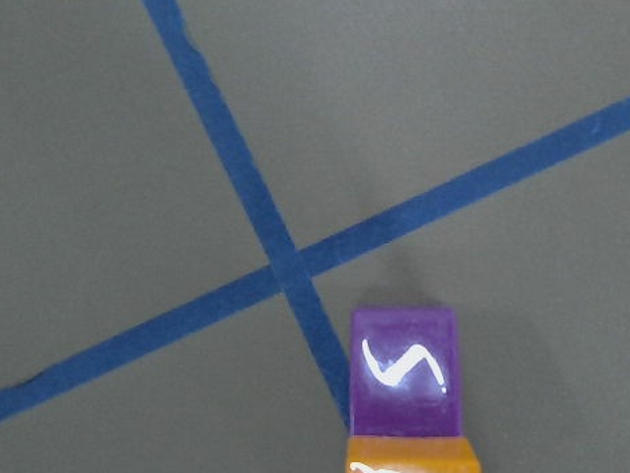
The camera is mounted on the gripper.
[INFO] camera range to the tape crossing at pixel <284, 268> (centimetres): 20.6
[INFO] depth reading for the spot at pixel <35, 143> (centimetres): 21.5
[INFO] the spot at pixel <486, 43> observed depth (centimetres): 20.1
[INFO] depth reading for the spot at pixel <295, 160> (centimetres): 20.6
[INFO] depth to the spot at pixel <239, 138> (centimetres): 20.9
